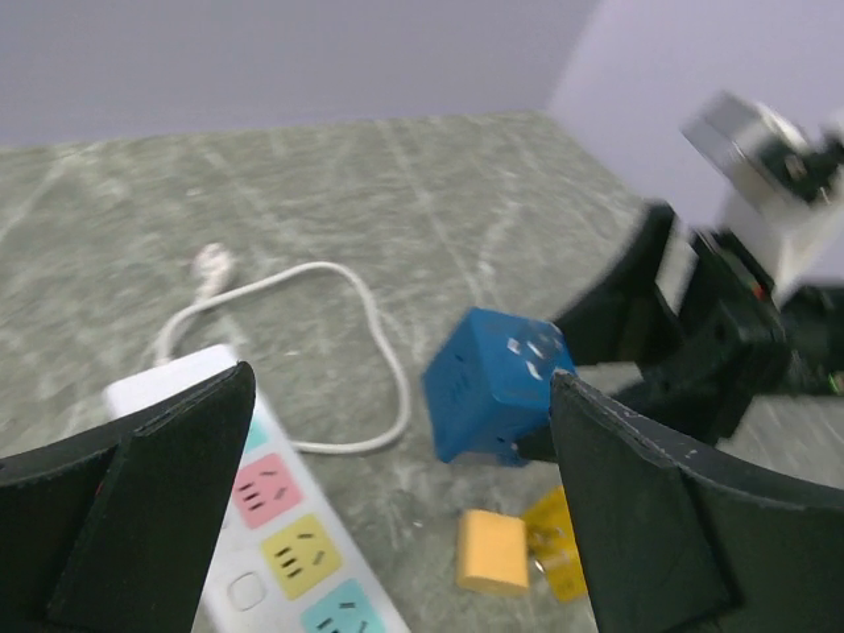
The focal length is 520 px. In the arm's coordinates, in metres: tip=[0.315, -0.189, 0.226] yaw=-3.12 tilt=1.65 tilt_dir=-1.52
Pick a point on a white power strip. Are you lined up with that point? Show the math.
White power strip: at (288, 572)
Spot straight below the gripper: (309, 576)
Gap right in the picture ≈ -0.011 m
Gap up in the picture ≈ 0.000 m
Picture right, in the arm's axes = (cos(yaw), sin(yaw)) = (cos(-3.12), sin(-3.12)) = (-1.000, -0.022)
Picture up, in the arm's axes = (-sin(yaw), cos(yaw)) = (0.022, -1.000)
Move = gap right · picture right + gap up · picture up = -0.011 · (-1.000, -0.022) + 0.000 · (0.022, -1.000) = (0.011, 0.000) m
Goal = tip + move = (0.315, -0.189) + (0.011, 0.000) = (0.326, -0.189) m
Distance to move = √(0.011² + 0.000²) = 0.011 m
Lined up (within 0.02 m)? 0.011 < 0.02, so yes
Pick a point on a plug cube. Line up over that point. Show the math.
Plug cube: at (493, 540)
Spot straight below the gripper: (309, 576)
Gap right in the picture ≈ 0.112 m
Gap up in the picture ≈ 0.036 m
Picture right, in the arm's axes = (cos(yaw), sin(yaw)) = (cos(-3.12), sin(-3.12)) = (-1.000, -0.022)
Picture up, in the arm's axes = (-sin(yaw), cos(yaw)) = (0.022, -1.000)
Move = gap right · picture right + gap up · picture up = 0.112 · (-1.000, -0.022) + 0.036 · (0.022, -1.000) = (-0.111, -0.038) m
Goal = tip + move = (0.315, -0.189) + (-0.111, -0.038) = (0.204, -0.227) m
Distance to move = √((-0.111)² + (-0.038)²) = 0.117 m
Lined up before moving (within 0.02 m)? 0.117 ≥ 0.02, so no
